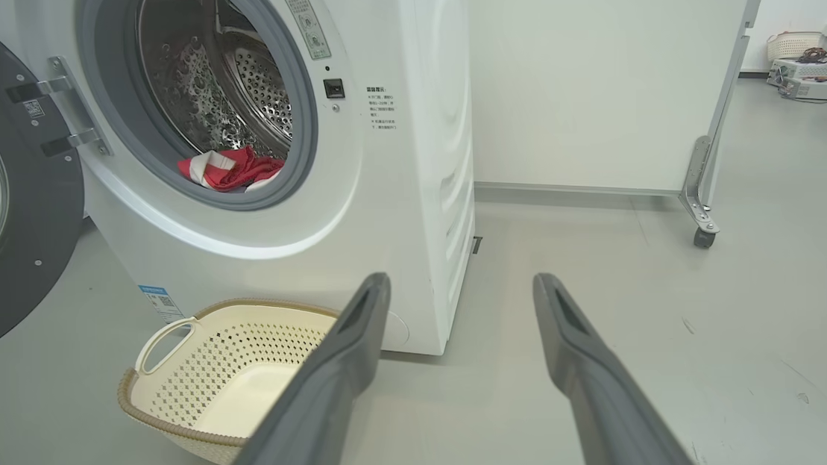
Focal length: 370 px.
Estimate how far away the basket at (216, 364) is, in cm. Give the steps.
Actual size ≈ 24.3 cm
Edges: (165, 434), (264, 300)
Size in pixels = √((264 - 165)² + (434 - 300)²) = 167 px
Distance from the camera = focal length · actual size / size in pixels = 370 · 24.3 / 167 = 53.8 cm
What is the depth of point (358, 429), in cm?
57.6
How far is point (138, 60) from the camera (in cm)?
50.3
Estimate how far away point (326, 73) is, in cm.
40.3
